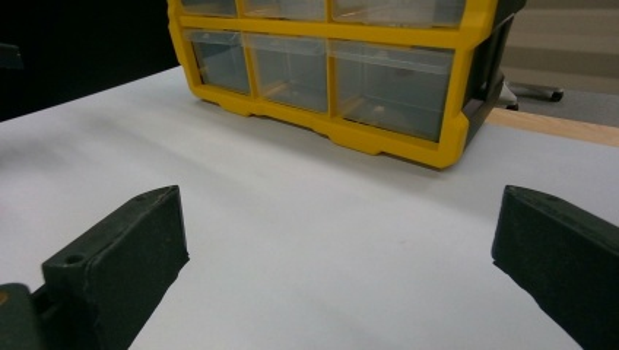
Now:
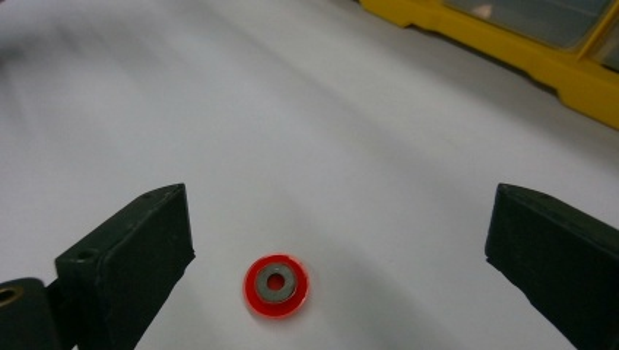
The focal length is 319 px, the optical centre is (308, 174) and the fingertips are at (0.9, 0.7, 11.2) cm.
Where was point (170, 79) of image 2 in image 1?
[76, 171]
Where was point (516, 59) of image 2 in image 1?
[304, 122]
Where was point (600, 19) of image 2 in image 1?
[327, 91]
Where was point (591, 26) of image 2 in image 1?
[326, 97]
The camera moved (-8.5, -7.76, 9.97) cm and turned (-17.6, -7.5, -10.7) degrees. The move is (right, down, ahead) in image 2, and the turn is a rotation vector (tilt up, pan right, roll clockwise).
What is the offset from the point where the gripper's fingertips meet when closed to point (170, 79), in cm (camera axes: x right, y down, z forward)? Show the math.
In image 1: (76, 171)
Lens distortion: small
Corrected for the turn = (76, 171) rotated by (17.6, 7.5, 10.7) degrees = (135, 35)
Parallax in y = 35 - 79 = -44 px
Pixels from centre = 35 - 174 = -139 px
Depth = (focal length * move down - pixels from centre * move ahead) / parallax = (319 * (-7.76) - (-139) * 9.97) / (-44) = (-2475.44 - (-1385.83)) / (-44) = -1089.61 / (-44) = 24.8 cm
Right of the camera: about -10.9 cm
Down from the camera: about -7.5 cm
Offset = (right, down, depth) - fingertips = (-10.9, -7.5, 24.8) - (0.9, 0.7, 11.2) = (-11.8, -8.2, 13.6) cm
Between the fingers? no
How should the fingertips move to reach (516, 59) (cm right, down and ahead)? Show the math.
In image 1: (304, 122)
Lens distortion: small
Corrected for the turn = (304, 122) rotated by (17.6, 7.5, 10.7) degrees = (369, 16)
Parallax in x = 369 - 516 = -147 px
Pixels from centre = 369 - 308 = 61 px
Depth = (focal length * move right - pixels from centre * move ahead) / parallax = (319 * (-8.5) - 61 * 9.97) / (-147) = (-2711.5 - 608.17) / (-147) = -3319.67 / (-147) = 22.6 cm
Right of the camera: about 14.9 cm
Down from the camera: about -8.3 cm
Offset = (right, down, depth) - fingertips = (14.9, -8.3, 22.6) - (0.9, 0.7, 11.2) = (14.0, -9.0, 11.4) cm
Between the fingers? no
